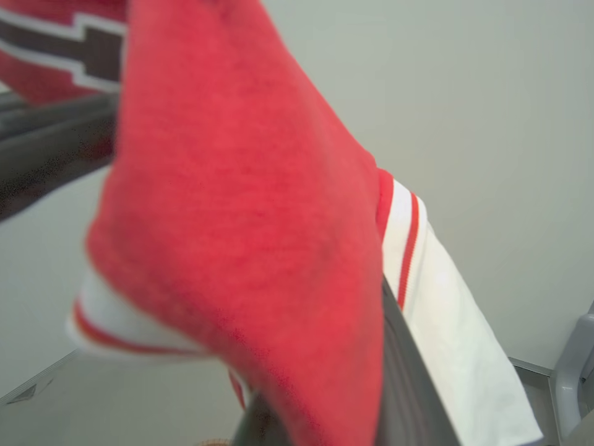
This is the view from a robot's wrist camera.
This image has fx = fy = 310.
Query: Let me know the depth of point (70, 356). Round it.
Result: Depth: 67 centimetres.
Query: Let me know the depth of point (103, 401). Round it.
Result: Depth: 66 centimetres.
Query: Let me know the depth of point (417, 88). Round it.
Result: Depth: 50 centimetres.
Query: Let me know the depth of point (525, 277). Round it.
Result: Depth: 51 centimetres.
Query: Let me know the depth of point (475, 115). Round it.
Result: Depth: 47 centimetres.
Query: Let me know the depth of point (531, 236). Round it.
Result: Depth: 49 centimetres.
